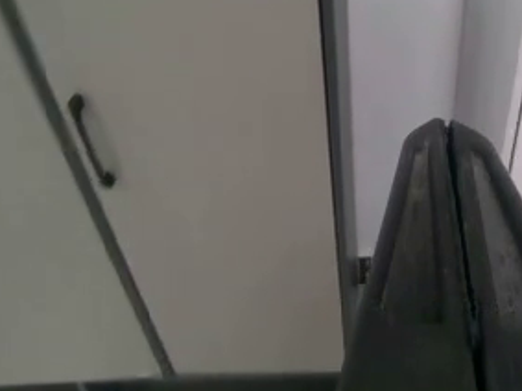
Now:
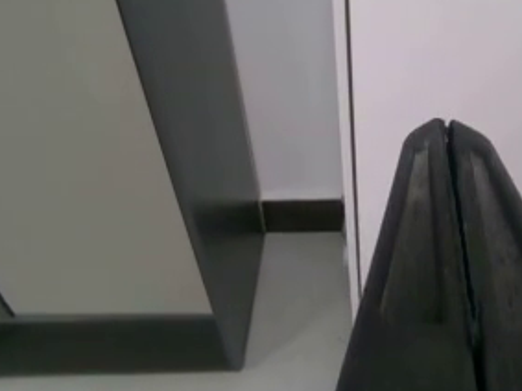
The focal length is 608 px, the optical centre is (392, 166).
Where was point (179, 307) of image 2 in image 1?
[318, 366]
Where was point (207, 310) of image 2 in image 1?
[342, 369]
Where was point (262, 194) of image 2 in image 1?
[361, 251]
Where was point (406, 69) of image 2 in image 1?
out of view
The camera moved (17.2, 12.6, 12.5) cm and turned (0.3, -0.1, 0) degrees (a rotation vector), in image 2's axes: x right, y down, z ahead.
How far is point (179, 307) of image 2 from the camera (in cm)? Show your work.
Same point in image 1: (318, 366)
Lens distortion: small
With the camera's turn undone = (318, 366) rotated by (-0.3, 0.1, 0) degrees = (319, 369)
Disparity in x = 319 − 179 = 140 px
Pixels from centre = 319 − 392 = -73 px
Depth = (focal length × move right − pixels from centre × move ahead) ÷ disparity = (608 × 17.2 − (-73) × 12.5) ÷ 140 = (10457.6 − (-912.5)) ÷ 140 = 11370.1 ÷ 140 = 81.2 cm
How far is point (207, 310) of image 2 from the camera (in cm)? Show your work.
Same point in image 1: (342, 369)
Lens distortion: small
With the camera's turn undone = (342, 369) rotated by (-0.3, 0.1, 0) degrees = (343, 373)
Disparity in x = 343 − 207 = 136 px
Pixels from centre = 343 − 392 = -49 px
Depth = (focal length × move right − pixels from centre × move ahead) ÷ disparity = (608 × 17.2 − (-49) × 12.5) ÷ 136 = (10457.6 − (-612.5)) ÷ 136 = 11070.1 ÷ 136 = 81.4 cm
